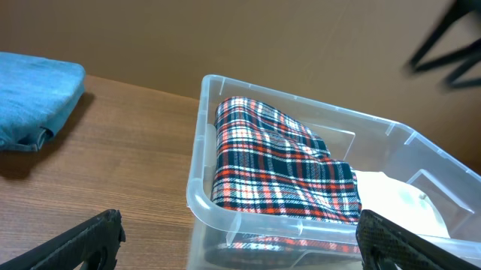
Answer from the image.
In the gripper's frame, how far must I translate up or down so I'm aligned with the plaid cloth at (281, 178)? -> Shift 76 mm down.
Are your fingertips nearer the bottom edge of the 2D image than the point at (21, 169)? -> Yes.
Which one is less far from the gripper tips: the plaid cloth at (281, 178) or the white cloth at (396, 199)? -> My pick is the plaid cloth.
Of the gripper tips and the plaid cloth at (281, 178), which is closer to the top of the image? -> The plaid cloth at (281, 178) is nearer the top of the image than the gripper tips.
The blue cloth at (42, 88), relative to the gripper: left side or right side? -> Going by the photo, left.
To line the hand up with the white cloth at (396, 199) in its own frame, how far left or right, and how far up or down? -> It's 220 mm right and 162 mm down in the gripper's frame.
